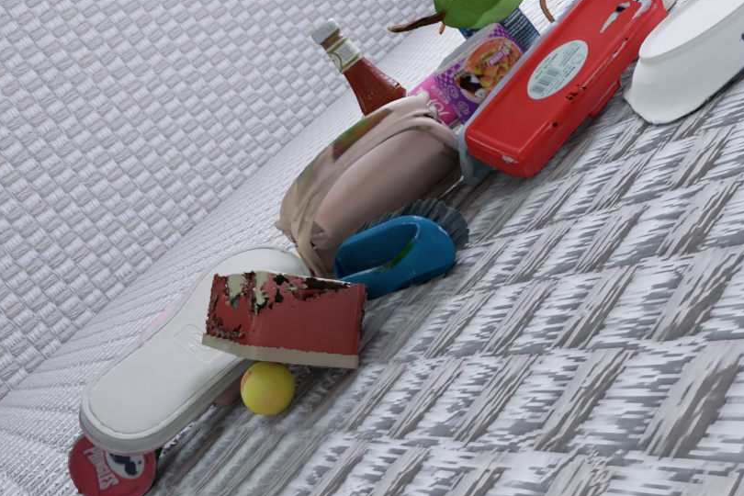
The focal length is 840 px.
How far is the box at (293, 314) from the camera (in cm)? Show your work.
Edge pixels: (208, 308), (361, 326)
Real size across the line of sight ≈ 11.8 cm
Apparent size = sqrt((361 - 208)^2 + (326 - 308)^2) = 154 px
Depth = focal length * real size / apparent size = 840 * 11.8 / 154 = 64.4 cm
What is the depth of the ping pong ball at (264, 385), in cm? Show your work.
Edge pixels: (240, 387), (295, 387)
Real size across the line of sight ≈ 4.1 cm
Apparent size = 295 - 240 = 55 px
Depth = focal length * real size / apparent size = 840 * 4.1 / 55 = 62.6 cm
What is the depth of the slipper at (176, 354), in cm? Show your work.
Edge pixels: (96, 446), (297, 255)
Real size across the line of sight ≈ 24.6 cm
Apparent size = sqrt((297 - 96)^2 + (446 - 255)^2) = 277 px
Depth = focal length * real size / apparent size = 840 * 24.6 / 277 = 74.6 cm
